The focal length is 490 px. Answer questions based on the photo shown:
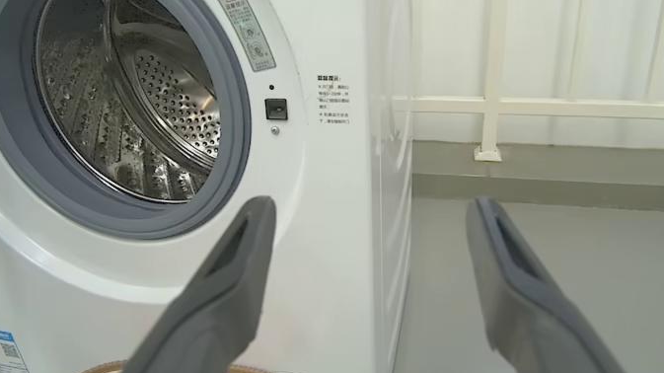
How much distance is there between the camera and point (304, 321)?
576 mm

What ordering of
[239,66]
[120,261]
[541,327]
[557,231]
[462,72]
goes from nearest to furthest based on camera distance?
[541,327]
[239,66]
[120,261]
[557,231]
[462,72]

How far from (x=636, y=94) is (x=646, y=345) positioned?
2.701 ft

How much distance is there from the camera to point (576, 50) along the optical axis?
1.271 meters

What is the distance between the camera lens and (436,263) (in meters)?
1.072

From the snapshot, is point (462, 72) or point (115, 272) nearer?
point (115, 272)

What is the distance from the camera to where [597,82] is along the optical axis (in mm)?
1350

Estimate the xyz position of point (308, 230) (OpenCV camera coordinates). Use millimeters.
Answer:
(-27, 47, 522)

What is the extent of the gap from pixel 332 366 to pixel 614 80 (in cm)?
121.2

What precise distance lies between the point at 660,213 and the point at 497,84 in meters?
0.543

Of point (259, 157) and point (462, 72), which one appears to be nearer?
point (259, 157)

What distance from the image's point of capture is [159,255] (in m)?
0.613

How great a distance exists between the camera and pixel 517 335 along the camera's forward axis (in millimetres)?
80

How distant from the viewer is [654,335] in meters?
0.827

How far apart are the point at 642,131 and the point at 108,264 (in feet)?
4.827

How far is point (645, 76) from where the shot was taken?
4.297 feet

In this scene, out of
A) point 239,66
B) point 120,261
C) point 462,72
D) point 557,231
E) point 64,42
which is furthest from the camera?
point 462,72

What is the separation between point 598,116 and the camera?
4.302ft

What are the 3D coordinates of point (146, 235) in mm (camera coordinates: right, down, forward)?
(-228, 60, 605)

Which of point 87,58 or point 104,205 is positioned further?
point 87,58

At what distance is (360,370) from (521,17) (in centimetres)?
113.9

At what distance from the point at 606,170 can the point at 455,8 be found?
619 millimetres

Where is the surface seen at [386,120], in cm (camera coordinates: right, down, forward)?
(6.1, -7.5, 55.1)
